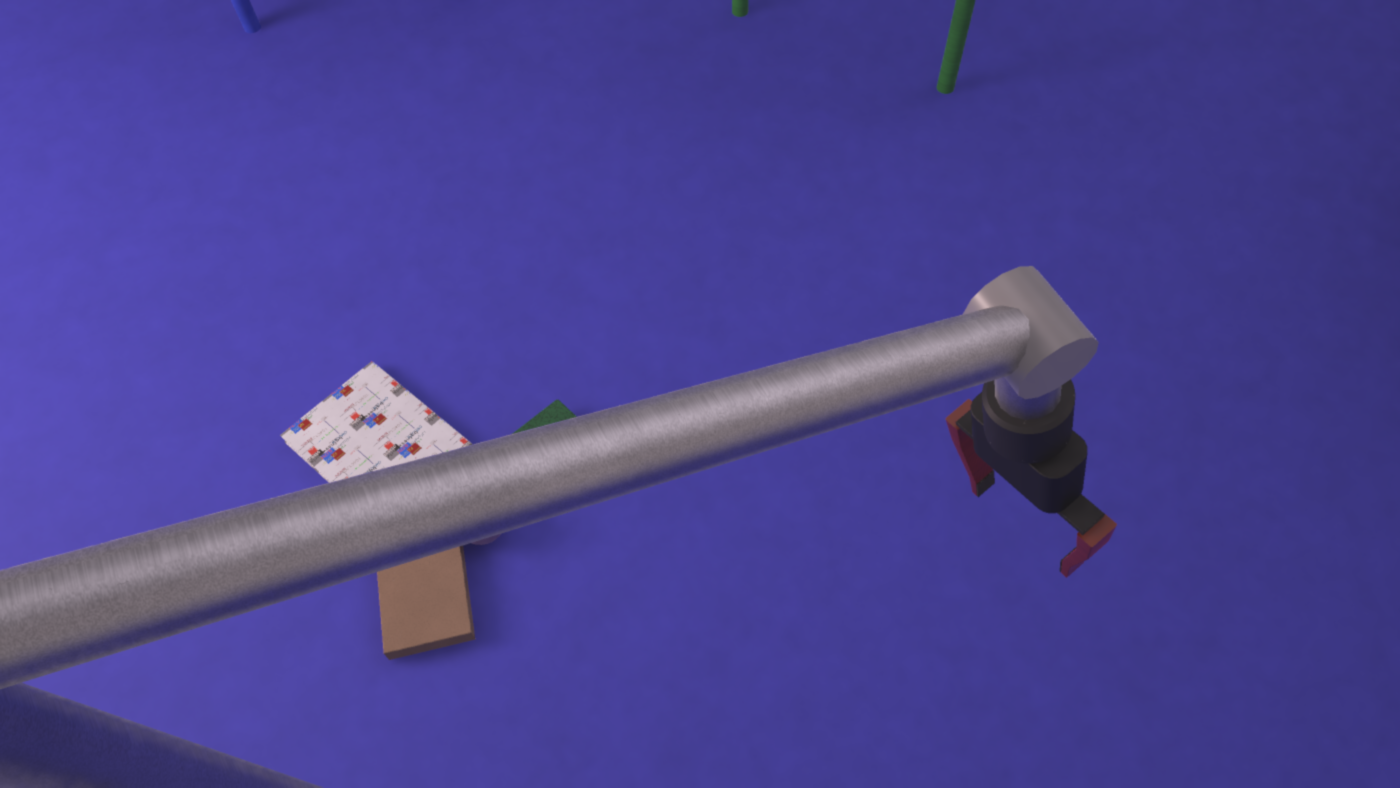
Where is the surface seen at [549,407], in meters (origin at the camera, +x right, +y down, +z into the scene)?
(-0.189, 0.017, 1.296)

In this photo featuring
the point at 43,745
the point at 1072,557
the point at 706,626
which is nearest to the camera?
the point at 43,745

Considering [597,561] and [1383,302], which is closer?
[597,561]

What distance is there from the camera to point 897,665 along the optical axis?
1.142 metres

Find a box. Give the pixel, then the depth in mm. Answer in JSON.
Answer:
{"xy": [425, 604], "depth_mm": 1165}

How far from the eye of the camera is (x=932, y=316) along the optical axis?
1.403 m

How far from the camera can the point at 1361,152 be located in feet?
5.109

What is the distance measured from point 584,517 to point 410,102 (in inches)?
31.70

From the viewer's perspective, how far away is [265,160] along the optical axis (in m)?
1.585

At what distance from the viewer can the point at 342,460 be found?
1.276 metres

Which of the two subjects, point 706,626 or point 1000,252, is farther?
point 1000,252

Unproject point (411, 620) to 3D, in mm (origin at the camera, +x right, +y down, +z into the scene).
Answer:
(-324, 254, 1155)

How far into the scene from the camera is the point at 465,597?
1.169m

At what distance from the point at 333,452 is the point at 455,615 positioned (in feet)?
0.925

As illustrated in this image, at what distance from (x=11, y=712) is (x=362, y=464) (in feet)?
2.925

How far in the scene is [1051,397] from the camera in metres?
0.631

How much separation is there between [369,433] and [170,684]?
357mm

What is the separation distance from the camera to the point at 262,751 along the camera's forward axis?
43.41 inches
